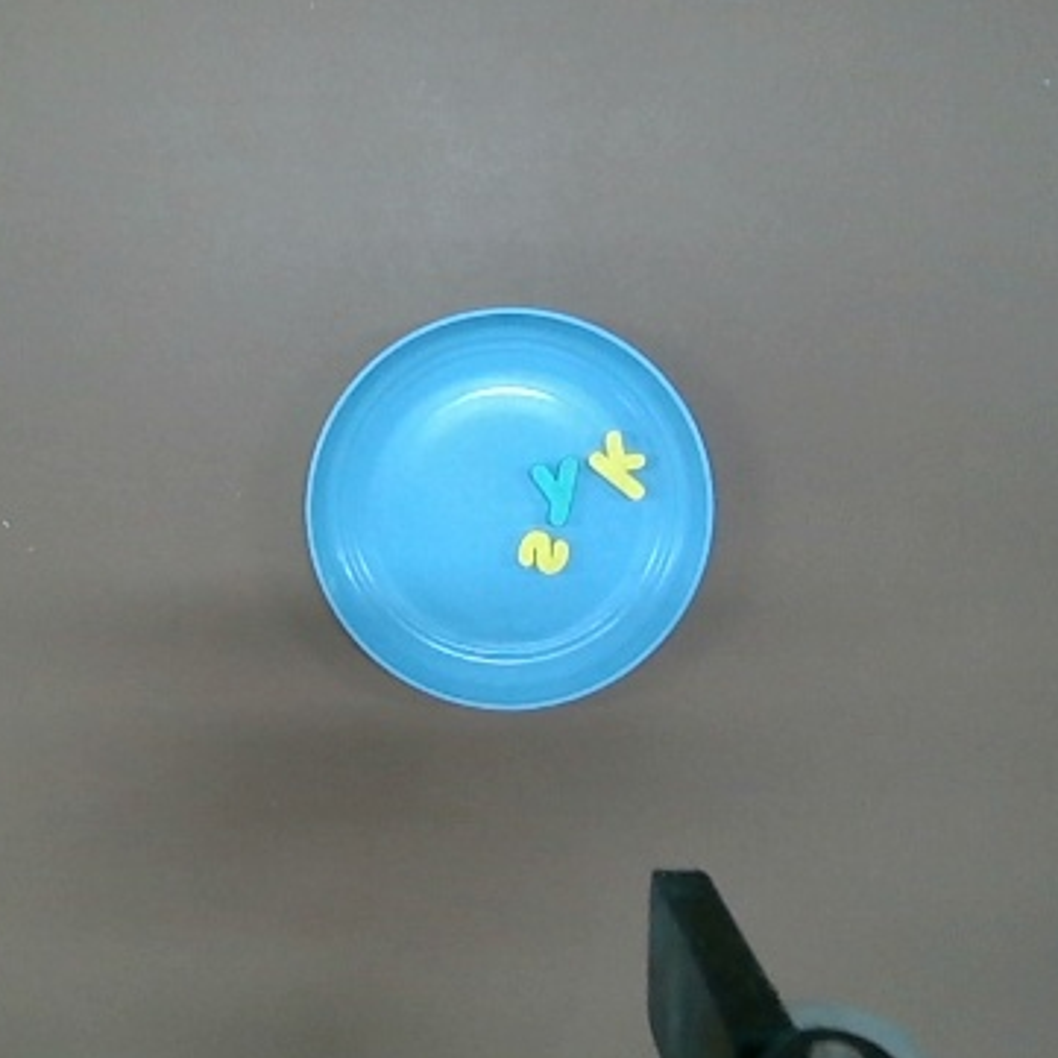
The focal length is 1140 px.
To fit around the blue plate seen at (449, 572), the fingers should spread 20 centimetres.
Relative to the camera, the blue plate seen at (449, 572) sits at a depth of 57 centimetres.
